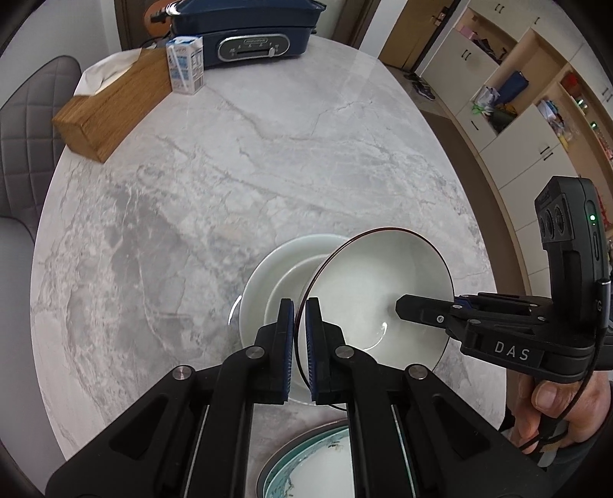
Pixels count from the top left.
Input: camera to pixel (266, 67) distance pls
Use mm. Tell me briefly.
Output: About 457 mm from the camera.
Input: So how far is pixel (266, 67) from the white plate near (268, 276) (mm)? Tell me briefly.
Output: Close to 520 mm.
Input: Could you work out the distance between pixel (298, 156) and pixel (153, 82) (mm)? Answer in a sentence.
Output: I'd say 327 mm.
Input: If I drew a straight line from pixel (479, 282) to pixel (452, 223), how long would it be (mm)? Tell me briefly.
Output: About 133 mm.
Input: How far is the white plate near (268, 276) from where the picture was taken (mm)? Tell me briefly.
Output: Somewhere near 229 mm.
